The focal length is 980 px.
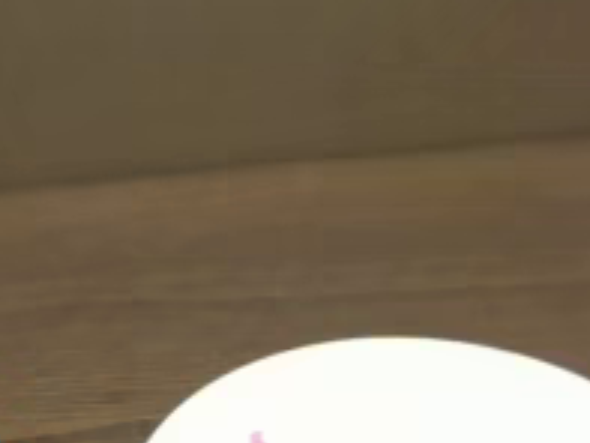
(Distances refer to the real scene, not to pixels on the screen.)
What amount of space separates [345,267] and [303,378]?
5.18 inches

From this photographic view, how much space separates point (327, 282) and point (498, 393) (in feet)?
0.465

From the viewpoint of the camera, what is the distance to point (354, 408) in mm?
374

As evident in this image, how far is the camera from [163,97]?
0.600 meters

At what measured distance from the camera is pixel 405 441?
361mm

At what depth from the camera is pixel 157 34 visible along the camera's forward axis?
0.580 metres

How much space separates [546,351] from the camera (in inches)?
17.02

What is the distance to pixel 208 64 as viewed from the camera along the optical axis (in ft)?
1.937

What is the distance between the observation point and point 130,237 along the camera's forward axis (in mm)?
554

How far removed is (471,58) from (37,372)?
1.038ft

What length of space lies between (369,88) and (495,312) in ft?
0.628

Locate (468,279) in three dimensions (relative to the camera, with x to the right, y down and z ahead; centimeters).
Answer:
(8.1, 2.8, 49.0)

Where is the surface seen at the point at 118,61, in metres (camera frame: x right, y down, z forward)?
(-0.109, -0.098, 0.588)

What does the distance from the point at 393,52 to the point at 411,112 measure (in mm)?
40

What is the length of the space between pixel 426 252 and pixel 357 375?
0.143 meters

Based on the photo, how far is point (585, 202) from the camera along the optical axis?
0.551 meters

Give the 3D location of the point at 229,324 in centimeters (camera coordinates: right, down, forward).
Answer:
(-3.3, 4.9, 46.7)

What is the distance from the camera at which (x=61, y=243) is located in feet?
1.814
